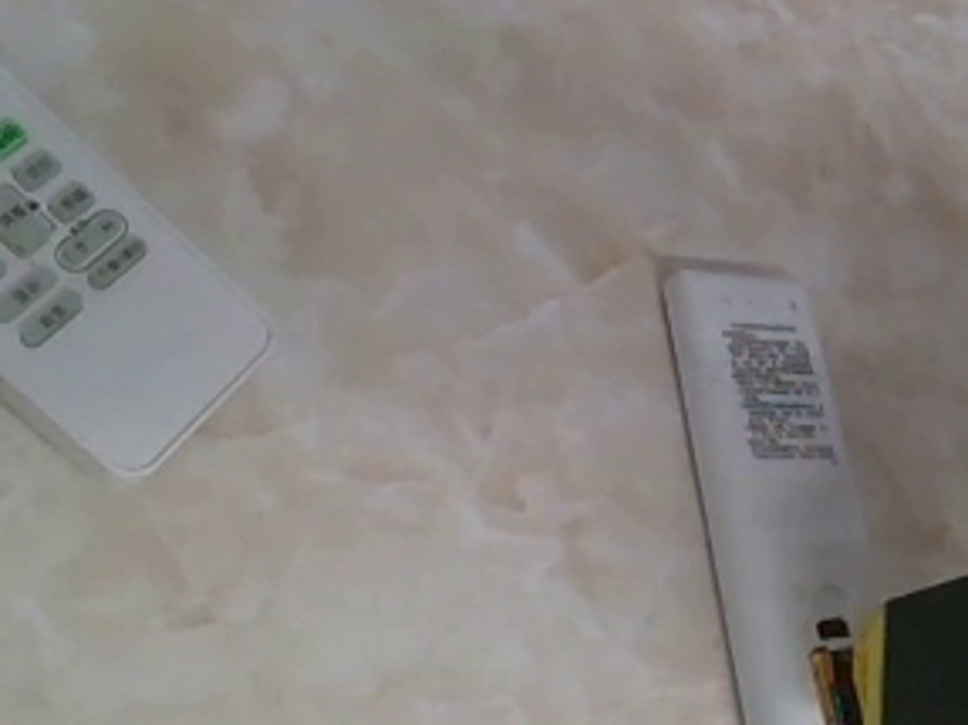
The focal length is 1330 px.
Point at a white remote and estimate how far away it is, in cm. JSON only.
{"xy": [780, 574], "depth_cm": 36.3}
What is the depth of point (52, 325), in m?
0.290
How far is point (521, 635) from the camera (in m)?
0.334
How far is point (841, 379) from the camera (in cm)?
43.0
